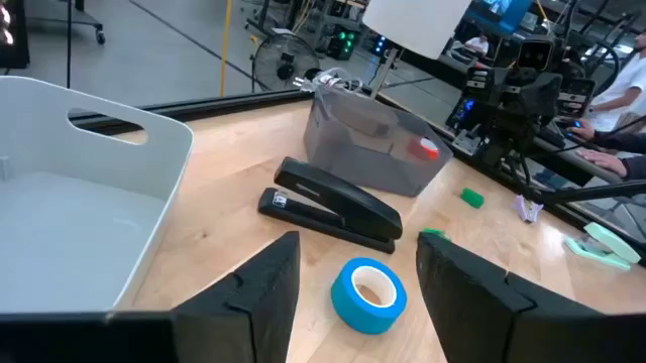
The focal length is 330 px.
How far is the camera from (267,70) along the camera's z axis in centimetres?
291.4

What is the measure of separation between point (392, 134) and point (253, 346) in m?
0.588

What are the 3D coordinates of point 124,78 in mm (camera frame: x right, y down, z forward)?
(-1456, -776, 2345)

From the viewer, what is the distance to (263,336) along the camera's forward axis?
0.221 feet

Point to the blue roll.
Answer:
(368, 295)

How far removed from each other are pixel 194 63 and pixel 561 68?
10.239ft

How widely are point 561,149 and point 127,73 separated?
272.4cm

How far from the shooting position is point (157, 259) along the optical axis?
25.1 centimetres

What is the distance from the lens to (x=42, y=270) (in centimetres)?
21.3

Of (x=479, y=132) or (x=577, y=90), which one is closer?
(x=577, y=90)

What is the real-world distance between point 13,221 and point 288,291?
0.849ft

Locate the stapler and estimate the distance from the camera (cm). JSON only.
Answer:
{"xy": [333, 206], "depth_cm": 33.2}

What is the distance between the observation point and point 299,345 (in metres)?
0.237

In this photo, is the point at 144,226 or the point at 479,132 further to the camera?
the point at 479,132

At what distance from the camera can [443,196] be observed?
540 millimetres

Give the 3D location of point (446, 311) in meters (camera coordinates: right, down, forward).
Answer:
(0.032, 0.033, 0.085)

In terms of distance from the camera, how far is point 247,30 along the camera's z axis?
4.448m

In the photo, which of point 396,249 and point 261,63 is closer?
point 396,249

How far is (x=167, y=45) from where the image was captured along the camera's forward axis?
3.120 m
